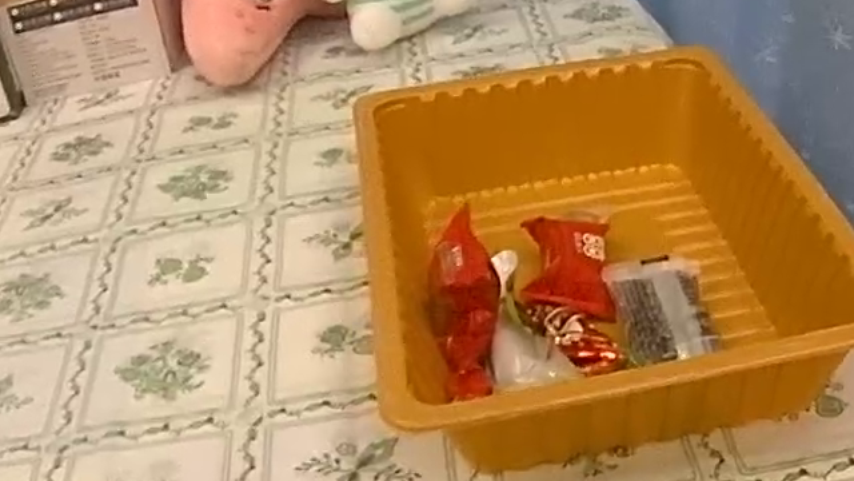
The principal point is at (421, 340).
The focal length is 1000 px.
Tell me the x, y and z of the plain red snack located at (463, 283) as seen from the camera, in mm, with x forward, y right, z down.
(426, 13, -28)
